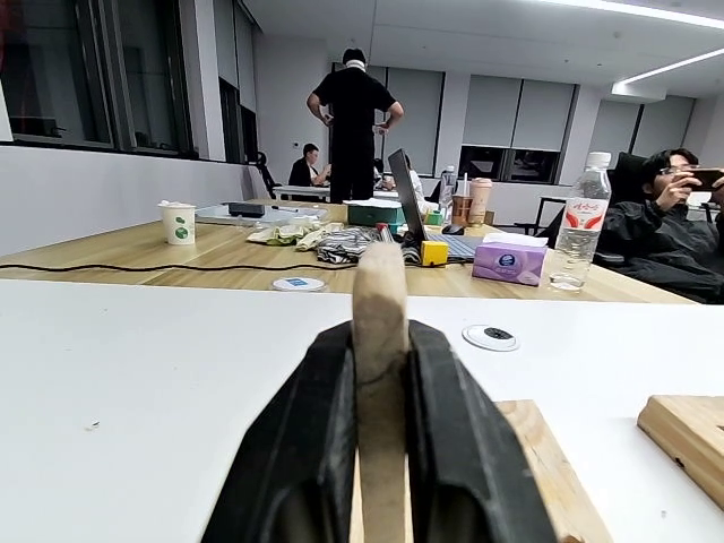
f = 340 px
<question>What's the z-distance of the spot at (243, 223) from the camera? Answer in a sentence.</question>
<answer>The range from the camera to the spot at (243, 223) is 75.2 centimetres.</answer>
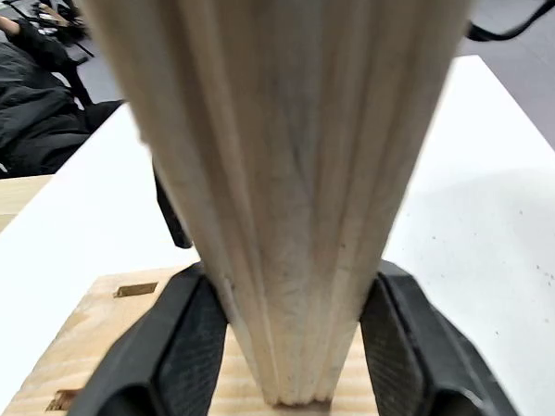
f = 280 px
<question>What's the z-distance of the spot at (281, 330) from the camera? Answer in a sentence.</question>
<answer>The range from the camera to the spot at (281, 330) is 7.8 centimetres.</answer>
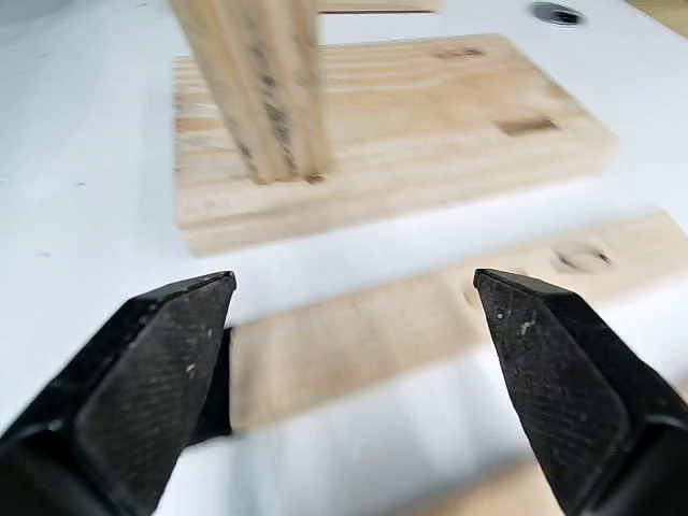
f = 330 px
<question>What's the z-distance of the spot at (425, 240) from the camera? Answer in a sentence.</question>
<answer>The range from the camera to the spot at (425, 240) is 17.6 centimetres.</answer>
